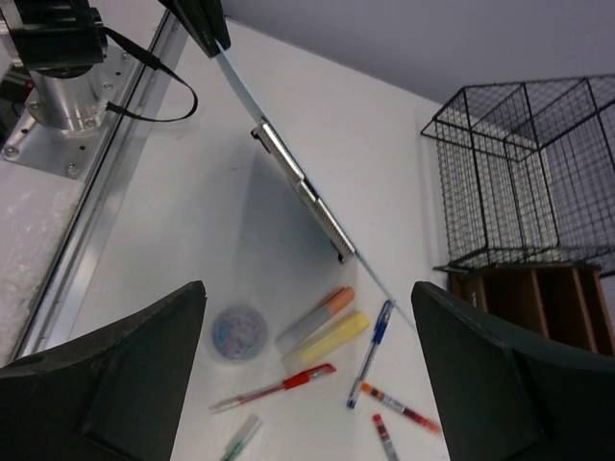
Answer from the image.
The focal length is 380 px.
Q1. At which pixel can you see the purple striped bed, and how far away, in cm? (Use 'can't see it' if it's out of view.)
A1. can't see it

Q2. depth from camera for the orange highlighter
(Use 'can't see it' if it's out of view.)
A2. The depth is 45 centimetres.

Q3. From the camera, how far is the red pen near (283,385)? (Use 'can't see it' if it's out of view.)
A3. Its depth is about 42 centimetres.

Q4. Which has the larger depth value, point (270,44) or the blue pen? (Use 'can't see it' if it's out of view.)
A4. Point (270,44), it's more distant.

